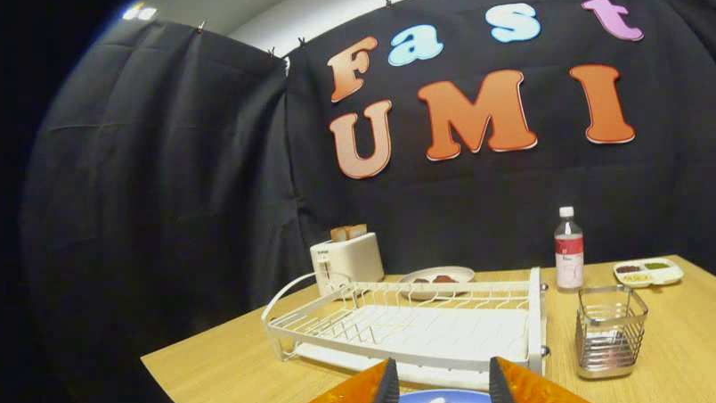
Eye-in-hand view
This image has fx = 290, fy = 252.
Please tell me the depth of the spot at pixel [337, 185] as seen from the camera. It's about 1080 millimetres away.
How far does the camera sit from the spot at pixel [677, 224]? 419 millimetres from the camera.
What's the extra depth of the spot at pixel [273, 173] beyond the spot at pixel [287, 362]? 773 millimetres more distance.
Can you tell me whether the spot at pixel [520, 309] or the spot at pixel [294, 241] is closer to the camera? The spot at pixel [520, 309], by the look of it.
